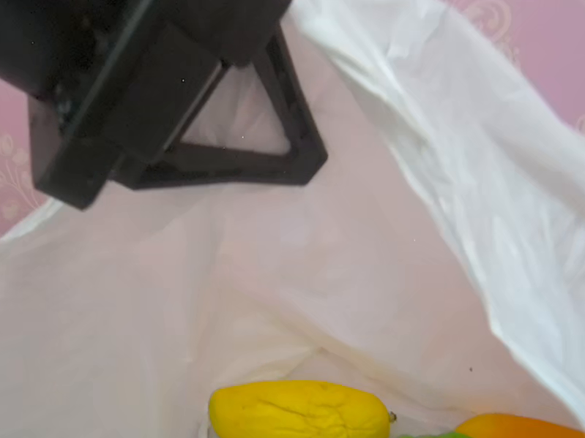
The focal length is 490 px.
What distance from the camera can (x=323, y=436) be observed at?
0.332 m

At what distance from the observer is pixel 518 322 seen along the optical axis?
0.133 meters

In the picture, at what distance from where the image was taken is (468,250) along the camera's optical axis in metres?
0.134

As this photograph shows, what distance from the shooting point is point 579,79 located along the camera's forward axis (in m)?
0.528

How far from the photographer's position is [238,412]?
0.340 m

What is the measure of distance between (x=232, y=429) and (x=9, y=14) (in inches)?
11.71

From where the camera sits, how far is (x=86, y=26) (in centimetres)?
11.1

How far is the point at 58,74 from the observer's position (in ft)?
0.385

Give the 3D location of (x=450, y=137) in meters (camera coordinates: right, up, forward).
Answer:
(0.038, 0.019, 0.137)

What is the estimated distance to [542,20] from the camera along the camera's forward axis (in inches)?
20.88

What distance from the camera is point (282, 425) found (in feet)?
1.096

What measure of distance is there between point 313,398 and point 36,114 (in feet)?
0.902

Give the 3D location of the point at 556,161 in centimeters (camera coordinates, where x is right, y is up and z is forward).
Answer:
(6.6, 1.3, 14.7)

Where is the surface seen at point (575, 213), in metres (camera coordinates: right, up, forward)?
(0.075, 0.001, 0.155)
